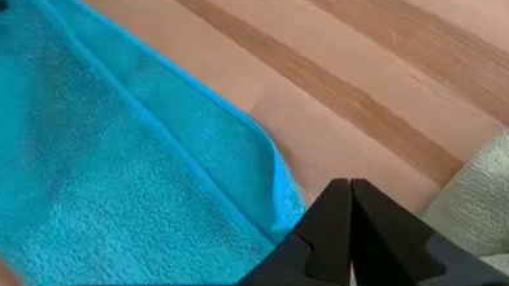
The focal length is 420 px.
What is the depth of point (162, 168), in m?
0.253
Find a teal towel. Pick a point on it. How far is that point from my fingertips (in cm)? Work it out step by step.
Where the fingertips would meet: pixel (353, 197), depth ~ 10.9 cm
Teal towel: pixel (116, 180), depth ~ 25.9 cm
Forward = object depth - fingertip depth = 25.9 - 10.9 = 15.0 cm
Right of the fingertips ~ -13.2 cm
Down from the fingertips ~ 1.5 cm
Total distance = sqrt(forward**2 + right**2 + down**2) = sqrt(15.0**2 + (-13.2)**2 + 1.5**2) = 20.0 cm
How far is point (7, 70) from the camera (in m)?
0.283
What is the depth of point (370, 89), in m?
0.232
